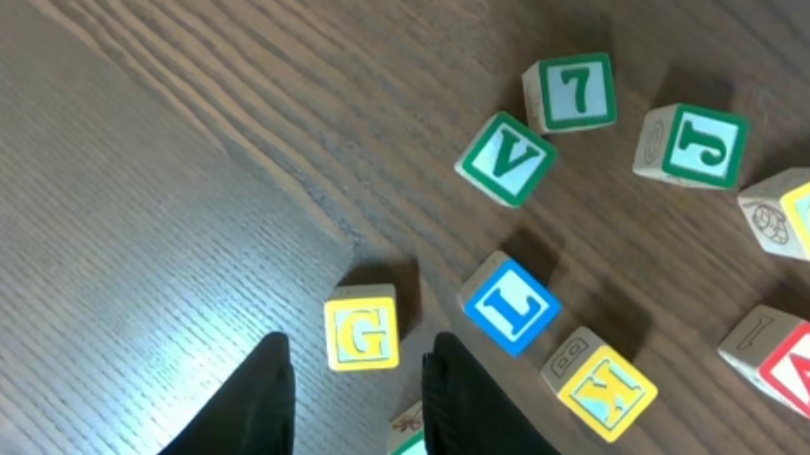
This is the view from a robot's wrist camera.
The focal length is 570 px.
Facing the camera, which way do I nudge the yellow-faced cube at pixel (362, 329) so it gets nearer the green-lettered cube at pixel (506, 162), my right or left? Left.
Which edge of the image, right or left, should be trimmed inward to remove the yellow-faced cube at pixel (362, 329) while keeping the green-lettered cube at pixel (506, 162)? Left.
